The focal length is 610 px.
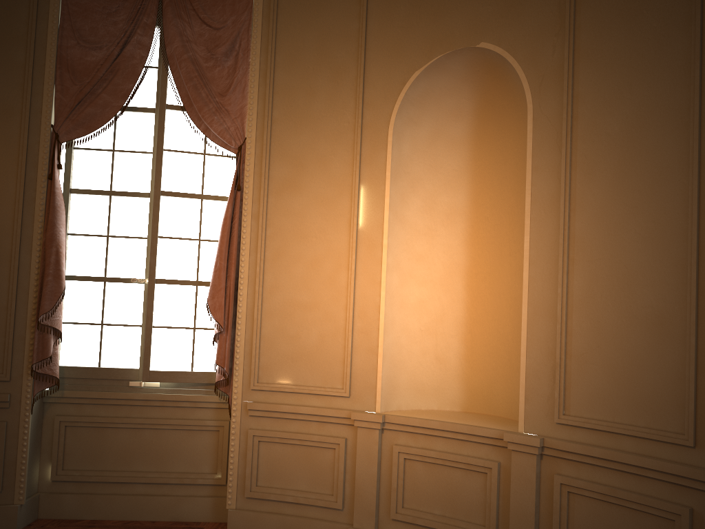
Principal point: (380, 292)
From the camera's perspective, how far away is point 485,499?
3.44 meters

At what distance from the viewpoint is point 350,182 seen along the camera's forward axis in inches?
158

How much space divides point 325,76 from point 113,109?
1483mm

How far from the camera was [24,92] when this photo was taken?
4065 mm

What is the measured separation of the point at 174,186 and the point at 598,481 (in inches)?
131

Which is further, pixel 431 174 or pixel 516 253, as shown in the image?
pixel 431 174

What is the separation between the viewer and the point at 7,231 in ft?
13.2

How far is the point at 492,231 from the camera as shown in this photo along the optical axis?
402cm

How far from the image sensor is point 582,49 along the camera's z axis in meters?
3.23

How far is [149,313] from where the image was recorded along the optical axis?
4.24 meters

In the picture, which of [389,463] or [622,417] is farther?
[389,463]

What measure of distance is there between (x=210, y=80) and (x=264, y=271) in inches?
55.5

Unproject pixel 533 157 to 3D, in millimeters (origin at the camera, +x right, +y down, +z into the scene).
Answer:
(847, -751, 3392)

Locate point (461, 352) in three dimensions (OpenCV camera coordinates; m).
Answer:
(0.54, 0.40, 4.06)

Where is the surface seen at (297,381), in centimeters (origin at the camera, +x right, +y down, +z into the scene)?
(-55, 59, 404)

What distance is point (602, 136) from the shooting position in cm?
312

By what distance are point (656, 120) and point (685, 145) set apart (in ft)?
0.68

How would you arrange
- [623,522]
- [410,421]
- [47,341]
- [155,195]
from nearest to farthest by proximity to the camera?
[623,522], [410,421], [47,341], [155,195]

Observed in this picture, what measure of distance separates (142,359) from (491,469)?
254 cm

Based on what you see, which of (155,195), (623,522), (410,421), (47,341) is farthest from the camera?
(155,195)

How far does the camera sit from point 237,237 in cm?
415

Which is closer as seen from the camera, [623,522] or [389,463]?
[623,522]

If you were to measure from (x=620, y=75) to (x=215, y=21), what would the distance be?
2.77 m
